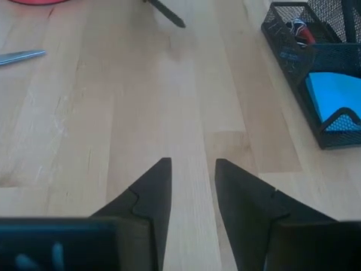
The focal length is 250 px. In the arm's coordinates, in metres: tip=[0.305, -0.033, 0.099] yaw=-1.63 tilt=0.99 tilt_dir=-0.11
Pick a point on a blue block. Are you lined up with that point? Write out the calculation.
Blue block: at (340, 98)
Going straight down, the gripper lands at: (172, 236)
Gap right in the picture ≈ 0.192 m
Gap up in the picture ≈ 0.148 m
Picture right, in the arm's axes = (cos(yaw), sin(yaw)) = (cos(-1.63), sin(-1.63)) = (-0.059, -0.998)
Picture up, in the arm's axes = (-sin(yaw), cos(yaw)) = (0.998, -0.059)
Move = gap right × picture right + gap up × picture up = 0.192 × (-0.059, -0.998) + 0.148 × (0.998, -0.059) = (0.136, -0.200) m
Goal = tip + move = (0.305, -0.033) + (0.136, -0.200) = (0.441, -0.233) m
Length of the move = √(0.136² + (-0.200)²) = 0.242 m
Lined up (within 0.02 m)? 0.242 ≥ 0.02, so no
